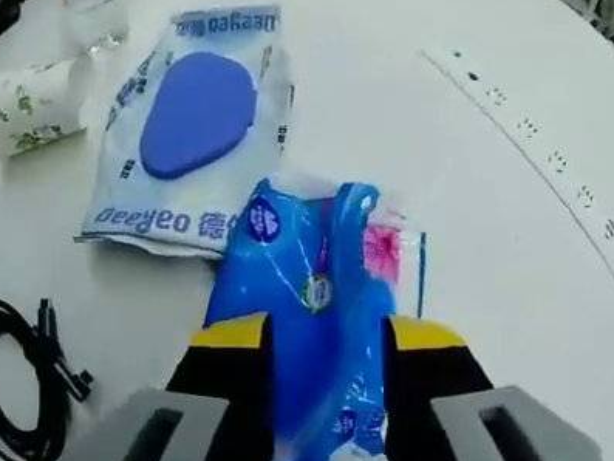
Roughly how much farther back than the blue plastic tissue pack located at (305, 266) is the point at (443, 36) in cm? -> 13.5
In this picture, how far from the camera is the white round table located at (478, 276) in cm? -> 18.2
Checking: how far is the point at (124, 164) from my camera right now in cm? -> 18.2
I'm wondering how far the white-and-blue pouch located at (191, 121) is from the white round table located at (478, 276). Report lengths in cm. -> 20.6
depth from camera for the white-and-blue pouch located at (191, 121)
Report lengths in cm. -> 19.4
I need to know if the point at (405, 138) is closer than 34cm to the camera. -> yes
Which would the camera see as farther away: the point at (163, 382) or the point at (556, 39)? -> point at (556, 39)
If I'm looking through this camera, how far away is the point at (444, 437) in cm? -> 5.4
